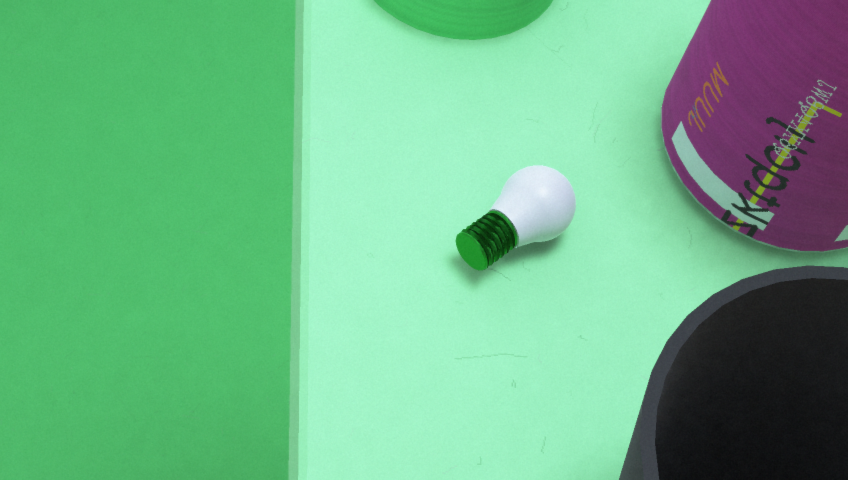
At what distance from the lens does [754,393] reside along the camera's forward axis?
1.227 ft

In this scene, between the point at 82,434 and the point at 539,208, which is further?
the point at 82,434

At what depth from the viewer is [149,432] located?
50.95 inches

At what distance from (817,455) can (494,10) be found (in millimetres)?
157

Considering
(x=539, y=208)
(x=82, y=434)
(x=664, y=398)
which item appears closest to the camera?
(x=664, y=398)

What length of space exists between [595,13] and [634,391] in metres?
0.123

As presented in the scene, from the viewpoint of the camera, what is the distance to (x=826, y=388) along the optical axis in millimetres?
370

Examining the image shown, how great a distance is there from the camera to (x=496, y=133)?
18.05 inches

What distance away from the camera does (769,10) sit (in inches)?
15.48

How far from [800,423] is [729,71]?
93 mm

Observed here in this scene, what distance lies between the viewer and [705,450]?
0.391 meters

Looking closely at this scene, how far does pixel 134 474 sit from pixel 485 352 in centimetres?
89.8

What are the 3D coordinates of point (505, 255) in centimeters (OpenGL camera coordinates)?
(2.2, -0.4, -43.9)

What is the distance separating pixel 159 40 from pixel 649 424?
4.005ft

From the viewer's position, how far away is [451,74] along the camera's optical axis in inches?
18.35

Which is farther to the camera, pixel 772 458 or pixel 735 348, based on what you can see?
pixel 772 458

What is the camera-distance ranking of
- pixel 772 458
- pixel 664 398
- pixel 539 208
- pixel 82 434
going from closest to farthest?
pixel 664 398 < pixel 772 458 < pixel 539 208 < pixel 82 434

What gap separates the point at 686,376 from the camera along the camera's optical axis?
0.349 meters

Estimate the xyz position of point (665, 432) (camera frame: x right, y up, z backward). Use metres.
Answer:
(0.054, -0.043, -0.368)

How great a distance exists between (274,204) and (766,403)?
3.490 ft

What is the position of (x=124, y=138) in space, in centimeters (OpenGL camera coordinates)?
(-26.0, 8.8, -142.6)

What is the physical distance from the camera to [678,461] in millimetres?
390
